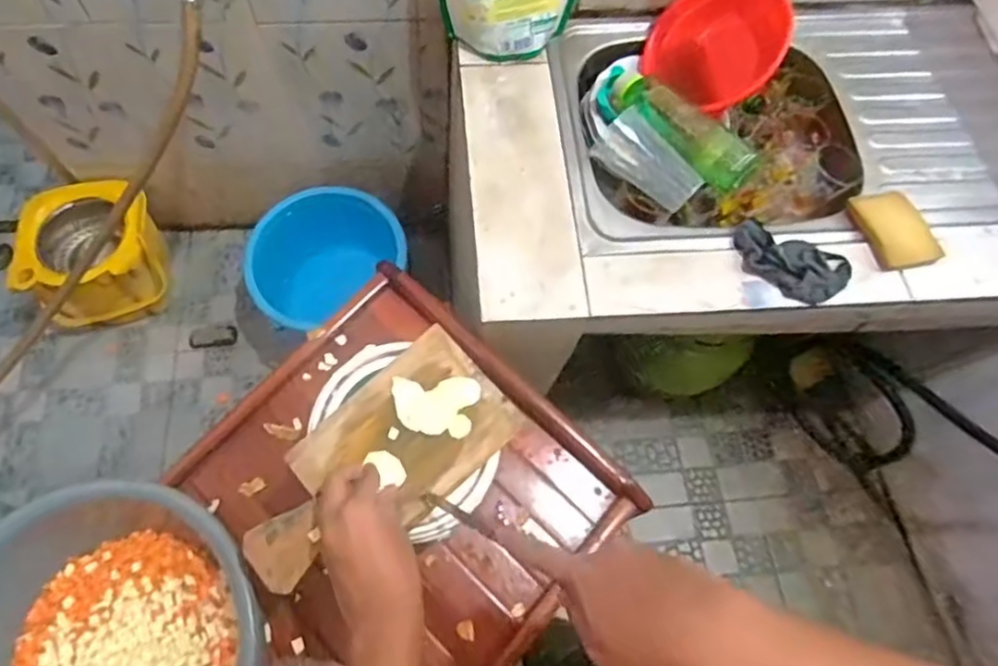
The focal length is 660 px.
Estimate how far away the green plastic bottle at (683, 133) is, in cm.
89.5
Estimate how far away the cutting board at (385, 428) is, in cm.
59.4
